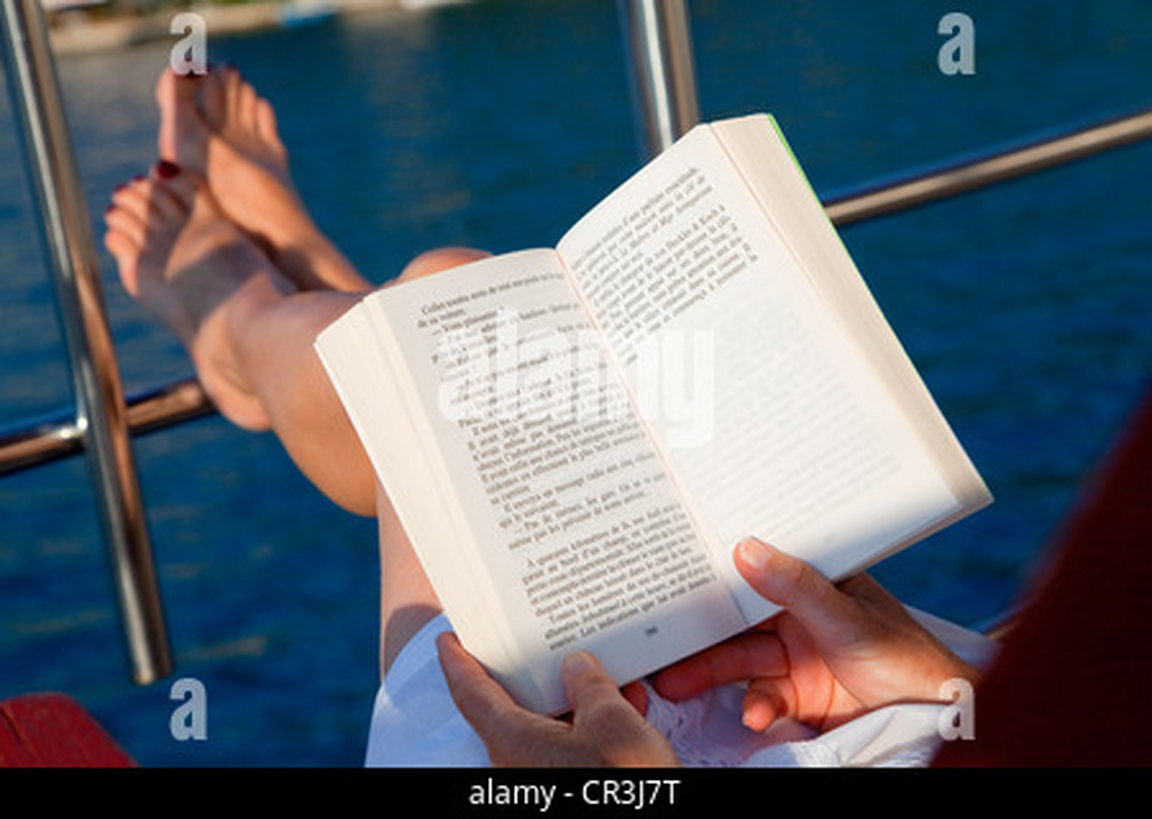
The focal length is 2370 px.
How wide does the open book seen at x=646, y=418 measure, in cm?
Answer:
~21 cm
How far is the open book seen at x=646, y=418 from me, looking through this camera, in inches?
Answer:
~37 in
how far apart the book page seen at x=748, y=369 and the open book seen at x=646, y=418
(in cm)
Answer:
~5 cm
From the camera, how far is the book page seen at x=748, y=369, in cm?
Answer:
~92 cm
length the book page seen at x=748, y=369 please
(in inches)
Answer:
~7 in
